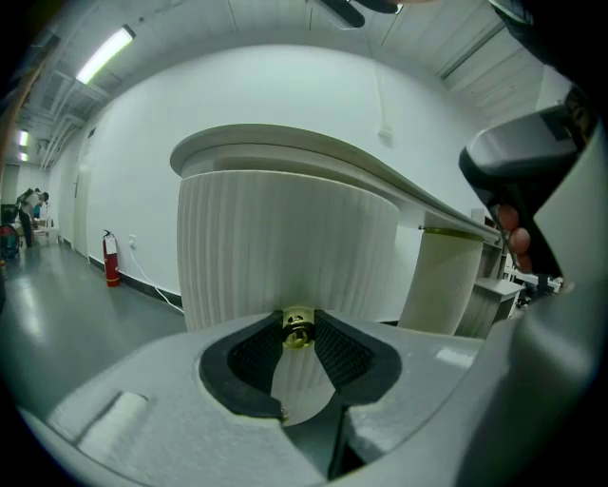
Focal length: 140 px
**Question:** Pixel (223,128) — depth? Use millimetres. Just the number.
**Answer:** 108

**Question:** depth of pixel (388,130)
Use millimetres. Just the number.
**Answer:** 681

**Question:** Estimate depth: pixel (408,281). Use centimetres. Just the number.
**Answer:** 81.1

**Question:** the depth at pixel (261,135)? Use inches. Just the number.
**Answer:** 4.7

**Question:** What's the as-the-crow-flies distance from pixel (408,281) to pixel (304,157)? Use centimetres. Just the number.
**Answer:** 102.4

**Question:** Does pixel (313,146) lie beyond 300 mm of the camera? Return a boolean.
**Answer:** False

